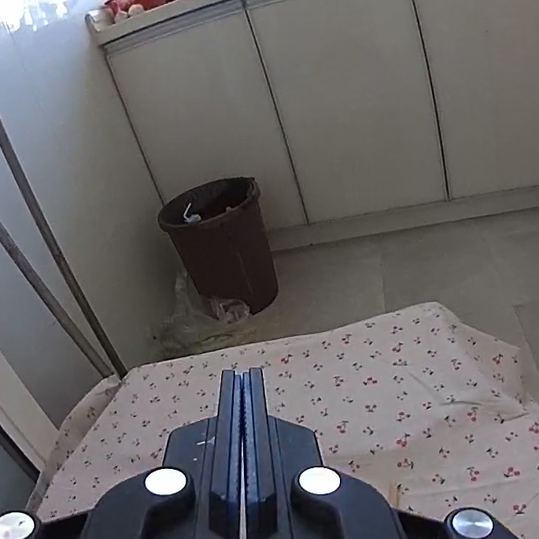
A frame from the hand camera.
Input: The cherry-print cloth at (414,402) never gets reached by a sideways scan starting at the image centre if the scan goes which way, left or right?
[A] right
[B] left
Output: B
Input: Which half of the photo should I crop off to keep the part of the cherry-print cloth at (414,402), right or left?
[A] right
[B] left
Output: B
